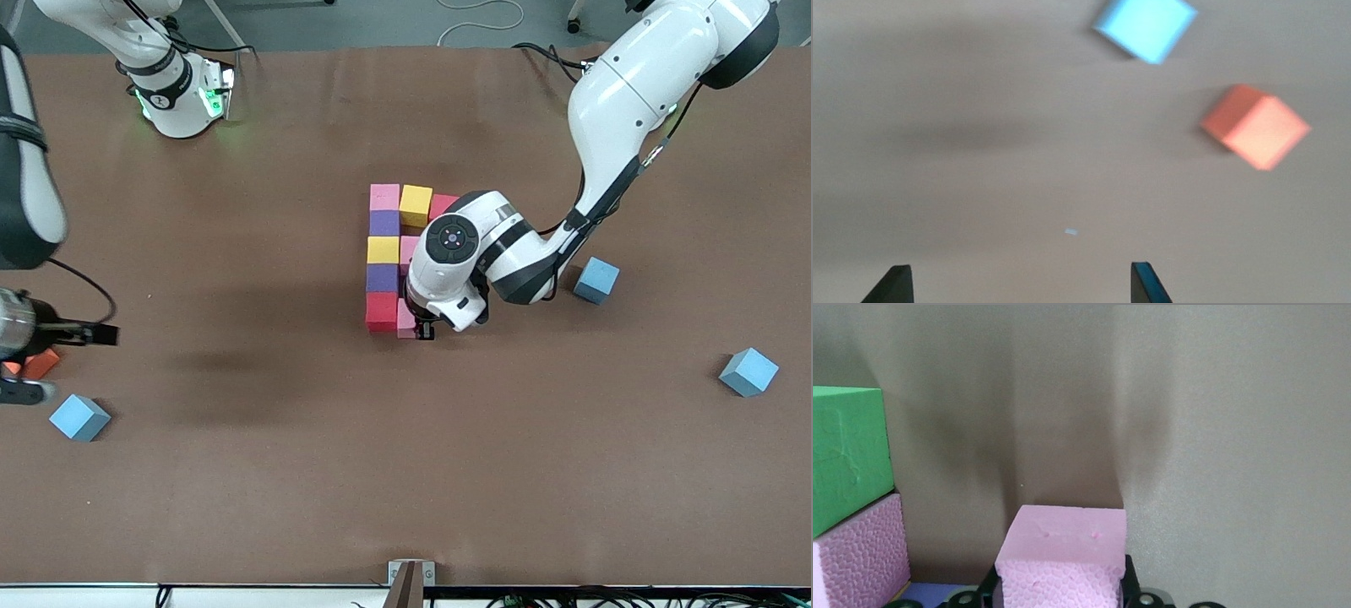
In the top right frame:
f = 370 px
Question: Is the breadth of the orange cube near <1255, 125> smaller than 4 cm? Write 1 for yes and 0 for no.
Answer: 0

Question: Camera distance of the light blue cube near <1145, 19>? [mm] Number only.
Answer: 341

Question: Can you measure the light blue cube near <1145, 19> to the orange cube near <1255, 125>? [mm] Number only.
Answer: 162

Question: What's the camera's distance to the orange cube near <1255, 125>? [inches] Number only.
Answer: 14.9

